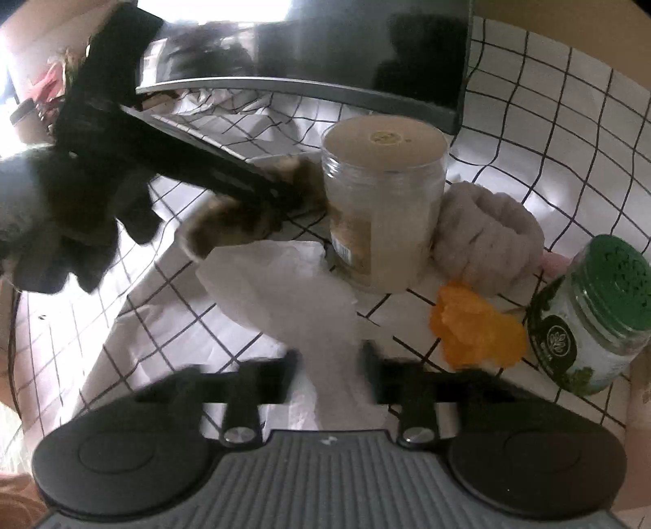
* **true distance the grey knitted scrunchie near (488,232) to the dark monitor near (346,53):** 17.9 cm
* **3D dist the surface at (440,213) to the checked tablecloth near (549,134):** 15.2 cm
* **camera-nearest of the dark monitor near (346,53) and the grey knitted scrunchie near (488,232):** the grey knitted scrunchie
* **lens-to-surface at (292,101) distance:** 36.7 cm
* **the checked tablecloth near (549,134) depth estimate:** 19.9 cm
